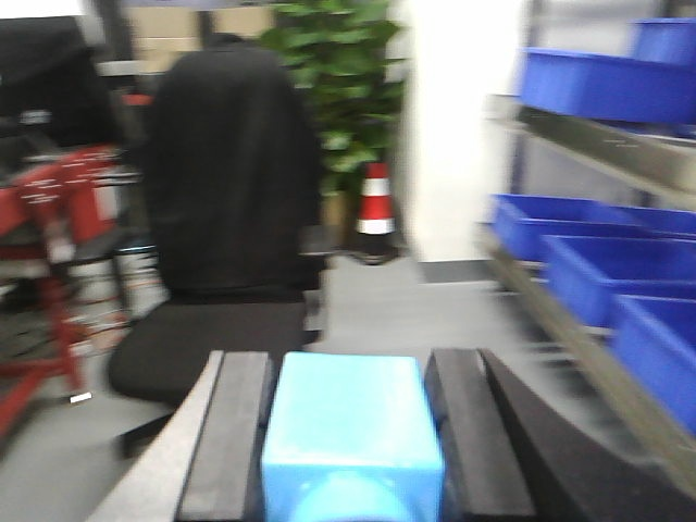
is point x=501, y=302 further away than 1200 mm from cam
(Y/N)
Y
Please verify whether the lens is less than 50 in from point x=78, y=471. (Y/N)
N
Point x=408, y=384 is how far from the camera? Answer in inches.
4.1 in
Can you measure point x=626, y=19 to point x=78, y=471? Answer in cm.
242.6 cm
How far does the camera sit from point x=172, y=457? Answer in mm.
81 mm
